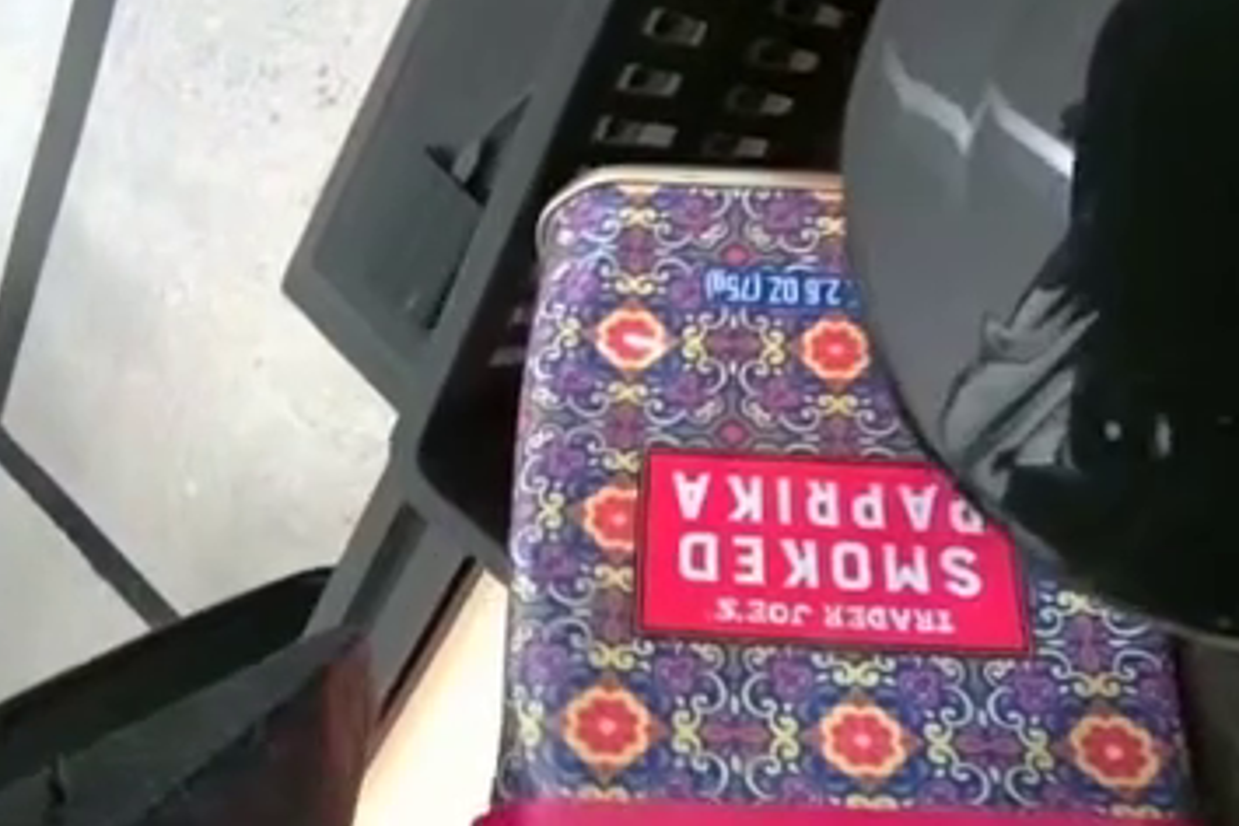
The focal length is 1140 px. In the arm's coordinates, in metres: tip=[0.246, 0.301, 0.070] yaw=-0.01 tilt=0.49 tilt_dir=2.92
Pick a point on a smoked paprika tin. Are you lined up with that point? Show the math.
Smoked paprika tin: at (841, 764)
Going straight down, the gripper lands at: (765, 664)
Offset right in the picture ≈ 0.011 m
Offset up in the picture ≈ -0.003 m
Picture right, in the arm's axes = (cos(yaw), sin(yaw)) = (cos(-0.01), sin(-0.01)) = (1.000, -0.010)
Picture up, in the arm's axes = (-sin(yaw), cos(yaw)) = (0.010, 1.000)
Move = offset right × picture right + offset up × picture up = 0.011 × (1.000, -0.010) + (-0.003) × (0.010, 1.000) = (0.011, -0.003) m
Target = tip + move = (0.246, 0.301) + (0.011, -0.003) = (0.257, 0.298) m
Distance to move = √(0.011² + (-0.003)²) = 0.011 m
Lined up (within 0.02 m)? 0.011 < 0.02, so yes
